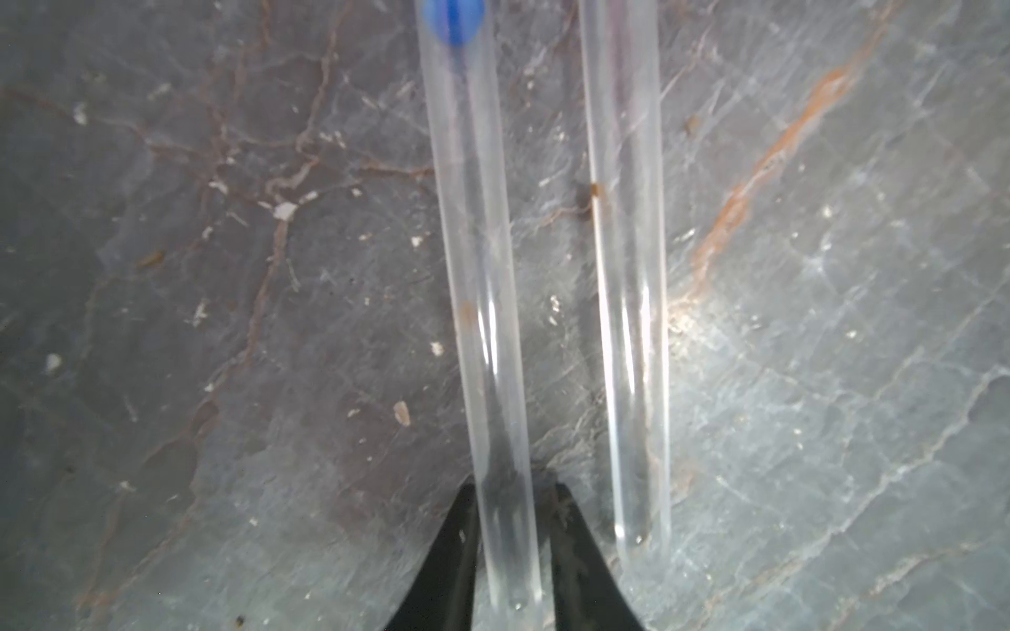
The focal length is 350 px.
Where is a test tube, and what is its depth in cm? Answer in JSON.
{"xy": [454, 22], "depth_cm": 7.7}
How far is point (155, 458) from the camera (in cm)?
9.3
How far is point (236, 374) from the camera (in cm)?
9.0
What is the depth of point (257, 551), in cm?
9.8
